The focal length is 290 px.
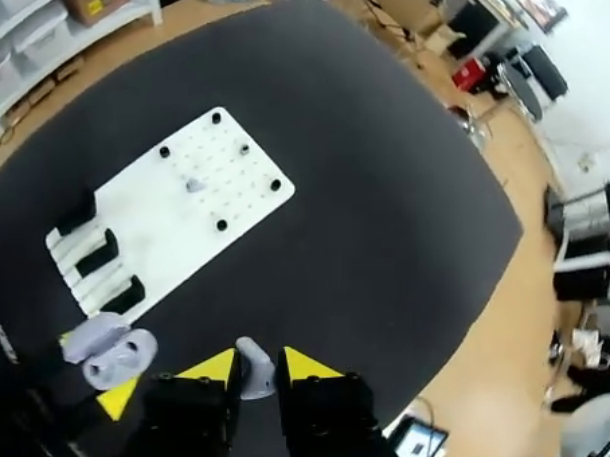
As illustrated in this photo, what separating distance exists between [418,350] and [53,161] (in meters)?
0.584

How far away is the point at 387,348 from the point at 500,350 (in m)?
1.487

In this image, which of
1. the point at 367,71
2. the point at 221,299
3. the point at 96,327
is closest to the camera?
the point at 96,327

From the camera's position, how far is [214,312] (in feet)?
0.971

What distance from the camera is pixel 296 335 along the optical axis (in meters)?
0.314

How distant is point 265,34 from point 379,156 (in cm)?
28.7

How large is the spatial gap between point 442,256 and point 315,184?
21.8 cm

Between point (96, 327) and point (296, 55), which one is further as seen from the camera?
point (296, 55)

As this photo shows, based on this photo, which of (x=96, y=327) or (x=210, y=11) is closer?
(x=96, y=327)

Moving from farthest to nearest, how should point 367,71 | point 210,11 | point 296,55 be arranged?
point 210,11
point 367,71
point 296,55

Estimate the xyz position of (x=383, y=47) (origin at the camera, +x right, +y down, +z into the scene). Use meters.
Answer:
(0.169, -0.366, 0.478)

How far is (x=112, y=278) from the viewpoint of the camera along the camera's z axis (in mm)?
266

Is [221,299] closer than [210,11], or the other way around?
[221,299]

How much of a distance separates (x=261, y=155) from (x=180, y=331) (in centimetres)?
23.2

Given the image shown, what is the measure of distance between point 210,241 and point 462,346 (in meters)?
1.388

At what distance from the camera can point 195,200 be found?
0.312 metres

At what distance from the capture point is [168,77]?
344 mm

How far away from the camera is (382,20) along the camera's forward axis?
5.168 ft

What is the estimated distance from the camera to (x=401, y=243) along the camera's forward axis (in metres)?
0.375

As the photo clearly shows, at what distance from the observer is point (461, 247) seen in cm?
40.6

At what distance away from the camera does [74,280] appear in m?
0.251

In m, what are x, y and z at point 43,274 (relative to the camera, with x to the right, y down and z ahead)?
(-0.331, 0.053, 0.245)

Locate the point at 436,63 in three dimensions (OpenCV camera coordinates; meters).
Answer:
(0.997, -1.215, 1.680)
